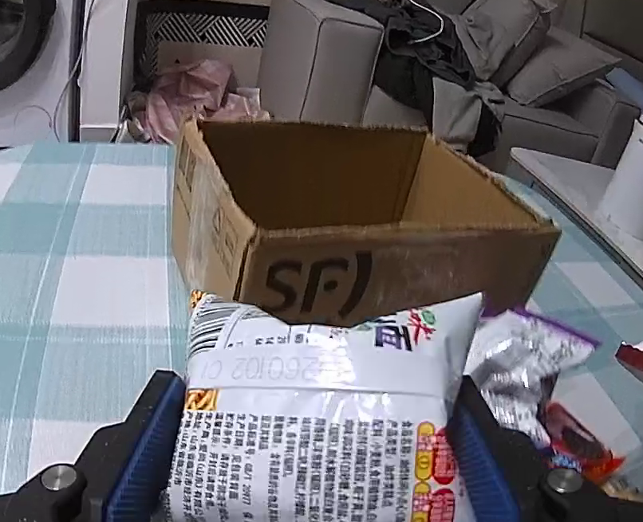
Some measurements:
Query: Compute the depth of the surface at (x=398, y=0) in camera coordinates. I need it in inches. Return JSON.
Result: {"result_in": 64.0}
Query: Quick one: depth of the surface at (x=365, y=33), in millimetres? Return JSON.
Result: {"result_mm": 1452}
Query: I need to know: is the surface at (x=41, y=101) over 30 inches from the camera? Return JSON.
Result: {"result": true}
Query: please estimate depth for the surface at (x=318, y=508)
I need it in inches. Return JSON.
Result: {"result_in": 3.4}
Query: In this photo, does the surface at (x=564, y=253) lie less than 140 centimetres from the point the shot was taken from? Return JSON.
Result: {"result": true}
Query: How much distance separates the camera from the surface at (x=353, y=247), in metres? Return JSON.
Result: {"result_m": 0.263}
